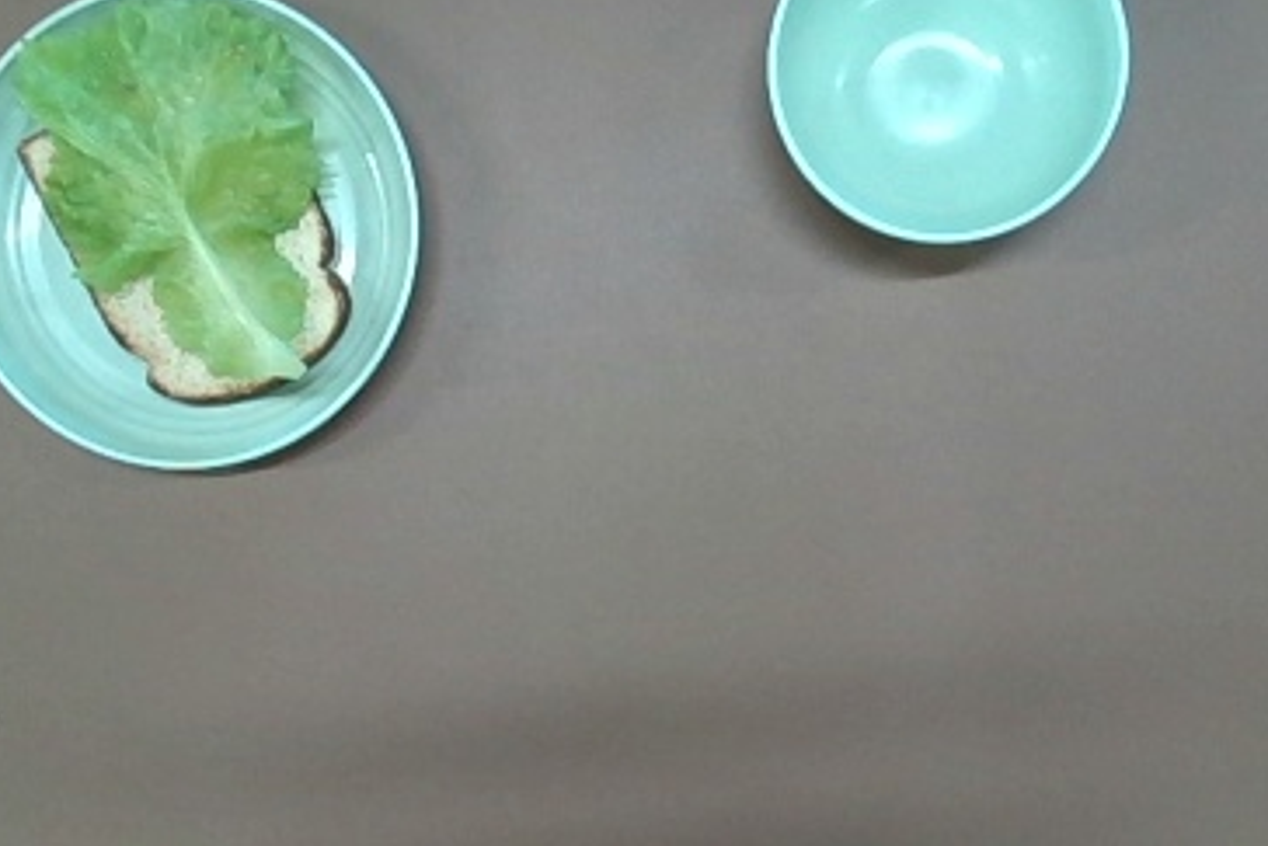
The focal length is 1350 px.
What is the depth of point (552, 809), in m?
0.588
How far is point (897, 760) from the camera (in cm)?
58.0
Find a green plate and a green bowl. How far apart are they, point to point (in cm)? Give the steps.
Green plate: pixel (36, 325), depth ≈ 56.6 cm
Green bowl: pixel (949, 47), depth ≈ 54.3 cm
Gap across the image ≈ 39.4 cm
Depth gap = 56.6 - 54.3 = 2.3 cm
Total distance = sqrt(gap across the image^2 + depth gap^2) = sqrt(39.4^2 + 2.3^2) = 39.5 cm
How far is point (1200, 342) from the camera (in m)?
0.561
